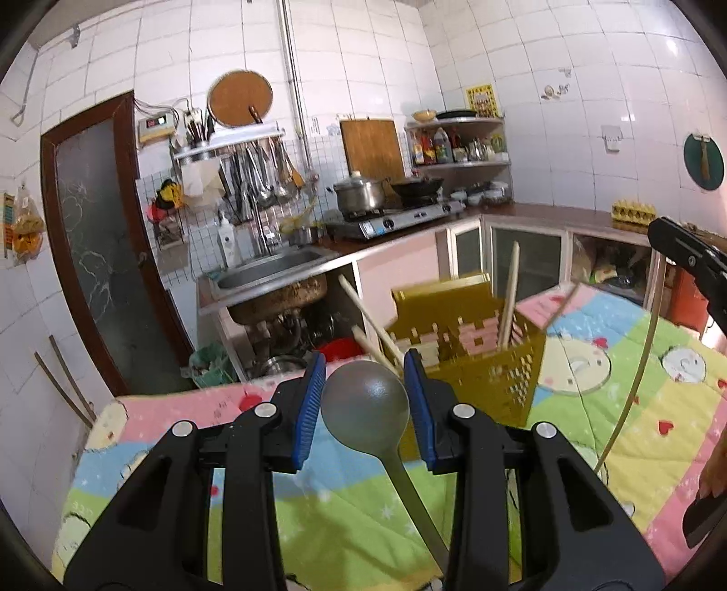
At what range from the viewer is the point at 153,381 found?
4.095 feet

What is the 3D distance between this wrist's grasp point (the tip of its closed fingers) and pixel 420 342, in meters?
0.169

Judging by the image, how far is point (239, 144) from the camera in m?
1.208

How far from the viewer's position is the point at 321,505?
216 mm

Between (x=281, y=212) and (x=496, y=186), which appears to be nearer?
(x=281, y=212)

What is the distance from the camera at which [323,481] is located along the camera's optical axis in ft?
0.800

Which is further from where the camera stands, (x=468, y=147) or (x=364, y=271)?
(x=468, y=147)

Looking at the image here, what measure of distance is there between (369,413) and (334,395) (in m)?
0.016

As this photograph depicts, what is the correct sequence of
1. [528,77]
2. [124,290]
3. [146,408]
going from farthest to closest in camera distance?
[528,77] → [124,290] → [146,408]

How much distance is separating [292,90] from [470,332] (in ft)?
5.500

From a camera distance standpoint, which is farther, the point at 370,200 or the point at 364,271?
the point at 370,200

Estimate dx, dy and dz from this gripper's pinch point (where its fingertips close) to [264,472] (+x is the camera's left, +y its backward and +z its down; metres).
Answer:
(0.023, 0.079, 0.007)

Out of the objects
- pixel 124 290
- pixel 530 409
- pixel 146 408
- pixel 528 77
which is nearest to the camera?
pixel 530 409

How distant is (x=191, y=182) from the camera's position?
1033 mm

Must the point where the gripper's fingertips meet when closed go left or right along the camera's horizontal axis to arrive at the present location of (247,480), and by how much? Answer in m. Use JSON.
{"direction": "left", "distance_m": 0.025}

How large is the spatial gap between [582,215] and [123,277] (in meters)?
2.566

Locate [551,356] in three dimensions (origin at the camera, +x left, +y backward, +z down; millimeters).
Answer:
(-280, -340, 99)

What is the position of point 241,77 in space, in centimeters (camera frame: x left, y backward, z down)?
(67.3, -111.3, -117.6)

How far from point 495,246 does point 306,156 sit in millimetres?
1230

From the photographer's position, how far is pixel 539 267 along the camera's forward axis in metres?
1.347

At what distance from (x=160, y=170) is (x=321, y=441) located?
4.812 ft

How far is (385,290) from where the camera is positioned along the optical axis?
1.328 meters

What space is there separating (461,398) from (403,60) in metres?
2.414

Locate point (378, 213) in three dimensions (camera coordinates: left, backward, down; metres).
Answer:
(-0.077, -1.397, -0.388)

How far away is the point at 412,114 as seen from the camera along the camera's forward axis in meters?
1.829

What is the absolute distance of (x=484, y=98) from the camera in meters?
1.657

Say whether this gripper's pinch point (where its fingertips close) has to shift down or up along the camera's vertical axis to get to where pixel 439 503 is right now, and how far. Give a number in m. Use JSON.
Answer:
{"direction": "down", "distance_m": 0.166}
